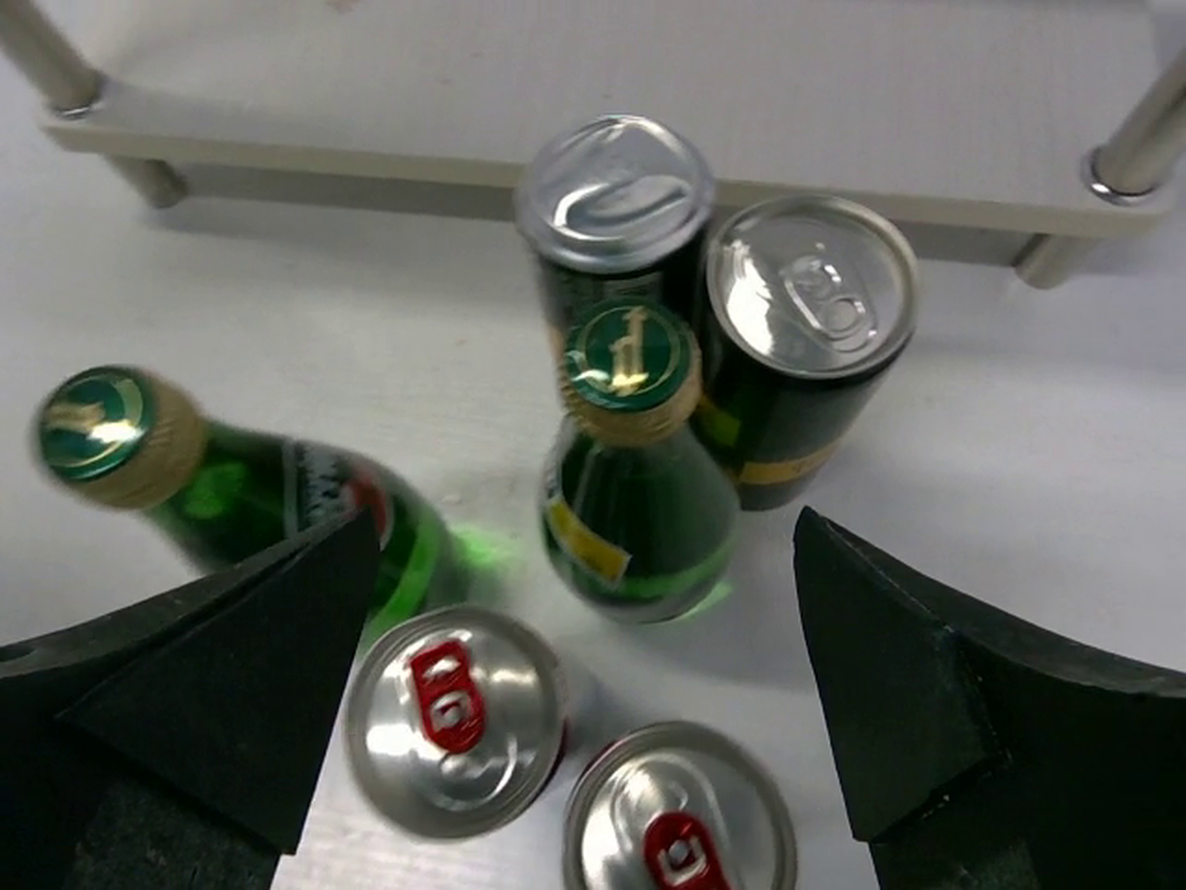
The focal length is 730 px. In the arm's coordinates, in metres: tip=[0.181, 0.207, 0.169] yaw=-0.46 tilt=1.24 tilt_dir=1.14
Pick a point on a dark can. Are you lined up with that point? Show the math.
Dark can: pixel (616, 195)
Where the gripper would land if lowered vertically: (611, 585)
Offset right in the image ≈ 0.005 m
Offset up in the image ≈ 0.097 m
Image right, in the arm's axes = (cos(yaw), sin(yaw)) = (cos(-0.46), sin(-0.46)) = (0.896, -0.444)
Image up, in the arm's axes = (-sin(yaw), cos(yaw)) = (0.444, 0.896)
Move = offset right × image right + offset up × image up = 0.005 × (0.896, -0.444) + 0.097 × (0.444, 0.896) = (0.048, 0.085) m
Target = tip + move = (0.181, 0.207) + (0.048, 0.085) = (0.229, 0.292) m
Length of the move = √(0.048² + 0.085²) = 0.098 m
Lined up (within 0.02 m)? 0.098 ≥ 0.02, so no
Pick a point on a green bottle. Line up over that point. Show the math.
Green bottle: pixel (640, 508)
Where the gripper would land if lowered vertically: (611, 585)
Offset right in the image ≈ 0.010 m
Offset up in the image ≈ 0.014 m
Image right, in the arm's axes = (cos(yaw), sin(yaw)) = (cos(-0.46), sin(-0.46)) = (0.896, -0.444)
Image up, in the arm's axes = (-sin(yaw), cos(yaw)) = (0.444, 0.896)
Move = offset right × image right + offset up × image up = 0.010 × (0.896, -0.444) + 0.014 × (0.444, 0.896) = (0.015, 0.008) m
Target = tip + move = (0.181, 0.207) + (0.015, 0.008) = (0.196, 0.215) m
Length of the move = √(0.015² + 0.008²) = 0.017 m
Lined up before the move (within 0.02 m)? 0.017 < 0.02, so yes
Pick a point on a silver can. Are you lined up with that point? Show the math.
Silver can: pixel (673, 811)
Where the gripper would land if lowered vertically: (611, 585)
Offset right in the image ≈ 0.017 m
Offset up in the image ≈ -0.054 m
Image right, in the arm's axes = (cos(yaw), sin(yaw)) = (cos(-0.46), sin(-0.46)) = (0.896, -0.444)
Image up, in the arm's axes = (-sin(yaw), cos(yaw)) = (0.444, 0.896)
Move = offset right × image right + offset up × image up = 0.017 × (0.896, -0.444) + (-0.054) × (0.444, 0.896) = (-0.009, -0.056) m
Target = tip + move = (0.181, 0.207) + (-0.009, -0.056) = (0.172, 0.151) m
Length of the move = √((-0.009)² + (-0.056)²) = 0.057 m
Lined up (within 0.02 m)? 0.057 ≥ 0.02, so no
